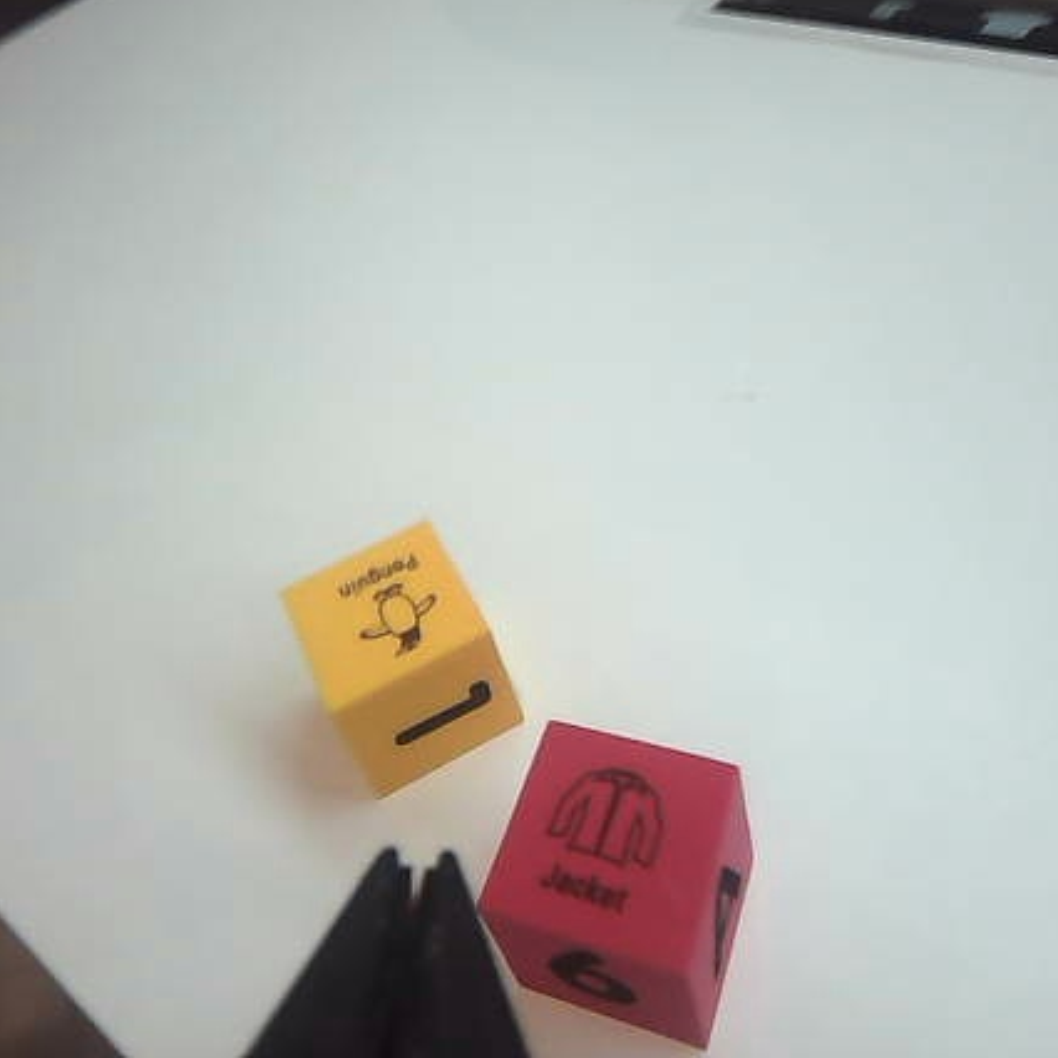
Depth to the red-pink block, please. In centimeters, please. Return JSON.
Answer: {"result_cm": 26}
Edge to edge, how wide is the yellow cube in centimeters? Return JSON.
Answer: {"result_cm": 5}
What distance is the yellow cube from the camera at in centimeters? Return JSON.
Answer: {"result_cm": 32}
